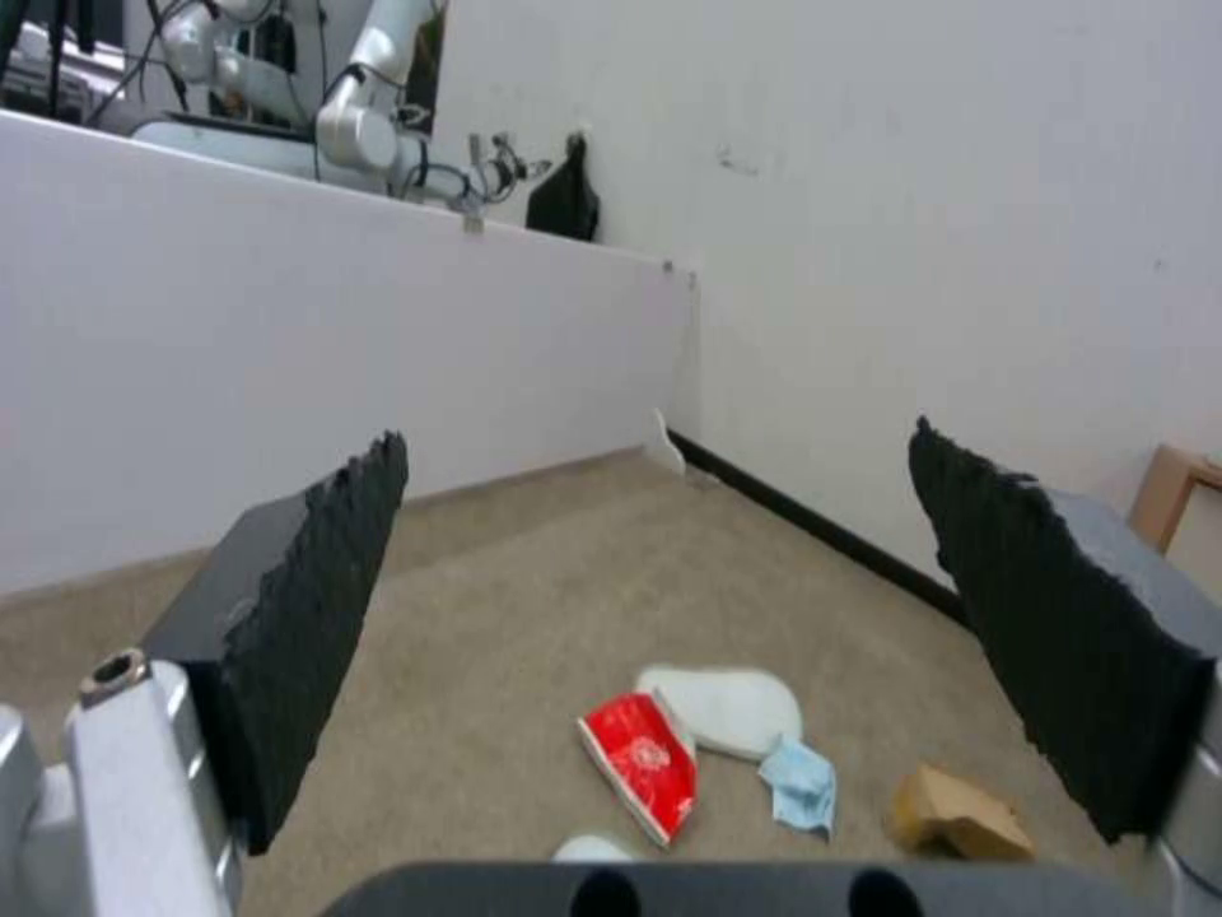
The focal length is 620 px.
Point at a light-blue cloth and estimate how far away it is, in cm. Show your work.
Location: (802, 785)
Edges: (761, 777), (836, 793)
Apparent size = √((836 - 761)² + (793 - 777)²) = 77 px
True size ≈ 9.8 cm
Distance = focal length × true size / apparent size = 620 × 9.8 / 77 = 78.9 cm
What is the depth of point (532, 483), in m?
1.402
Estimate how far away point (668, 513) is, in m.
1.478
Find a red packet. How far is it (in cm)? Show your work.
Location: (642, 762)
Edges: (614, 789), (692, 736)
Apparent size = √((692 - 614)² + (789 - 736)²) = 94 px
True size ≈ 10.8 cm
Distance = focal length × true size / apparent size = 620 × 10.8 / 94 = 71.2 cm
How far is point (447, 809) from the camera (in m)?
0.664
